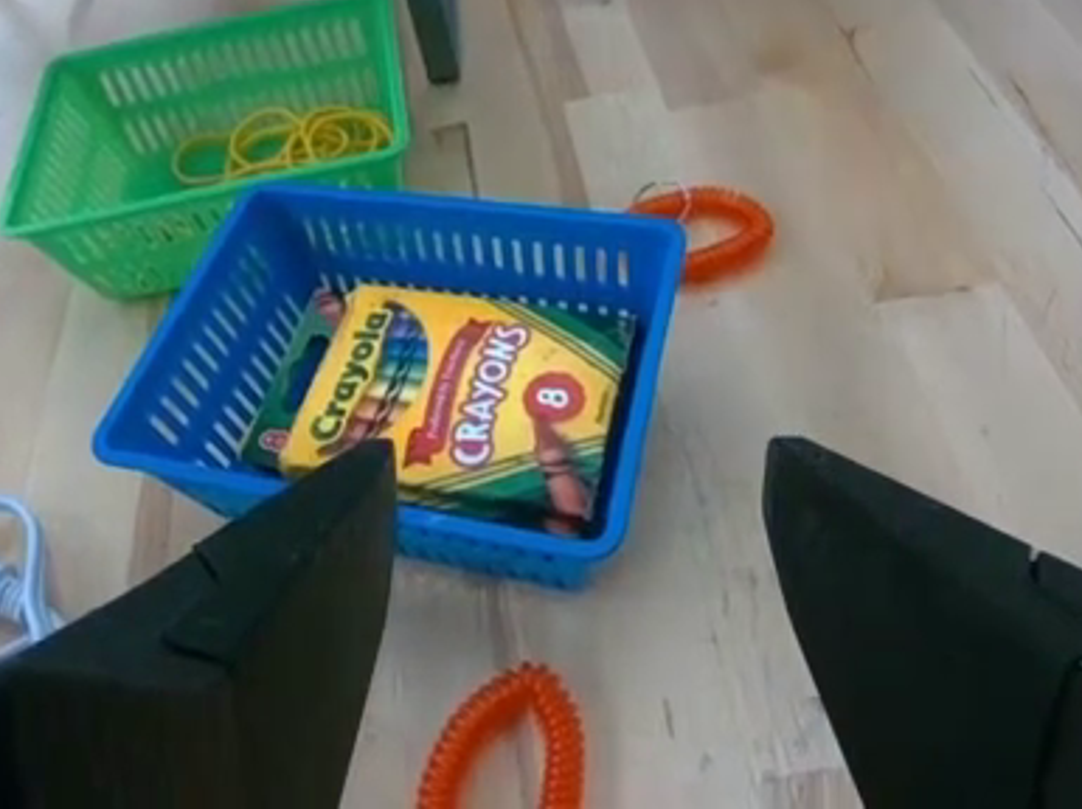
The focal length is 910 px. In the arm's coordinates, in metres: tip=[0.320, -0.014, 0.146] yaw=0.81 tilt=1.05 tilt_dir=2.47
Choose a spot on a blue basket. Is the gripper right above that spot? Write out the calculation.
Blue basket: pixel (310, 237)
Where the gripper would land: (637, 787)
Offset right in the picture ~ -0.097 m
Offset up in the picture ~ 0.170 m
Picture right, in the arm's axes = (cos(yaw), sin(yaw)) = (cos(0.81), sin(0.81)) = (0.689, 0.724)
Picture up, in the arm's axes = (-sin(yaw), cos(yaw)) = (-0.724, 0.689)
Move = offset right * picture right + offset up * picture up = -0.097 * (0.689, 0.724) + 0.170 * (-0.724, 0.689) = (-0.190, 0.047) m
Goal = tip + move = (0.320, -0.014) + (-0.190, 0.047) = (0.130, 0.033) m
Length of the move = sqrt((-0.190)**2 + 0.047**2) = 0.196 m
Lined up (within 0.02 m)? 0.196 >= 0.02, so no
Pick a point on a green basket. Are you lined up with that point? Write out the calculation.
Green basket: pixel (147, 94)
Where the gripper would land: (637, 787)
Offset right in the picture ~ -0.190 m
Offset up in the picture ~ 0.276 m
Picture right, in the arm's axes = (cos(yaw), sin(yaw)) = (cos(0.81), sin(0.81)) = (0.689, 0.724)
Picture up, in the arm's axes = (-sin(yaw), cos(yaw)) = (-0.724, 0.689)
Move = offset right * picture right + offset up * picture up = -0.190 * (0.689, 0.724) + 0.276 * (-0.724, 0.689) = (-0.331, 0.053) m
Goal = tip + move = (0.320, -0.014) + (-0.331, 0.053) = (-0.011, 0.039) m
Length of the move = sqrt((-0.331)**2 + 0.053**2) = 0.335 m
Lined up (within 0.02 m)? 0.335 >= 0.02, so no
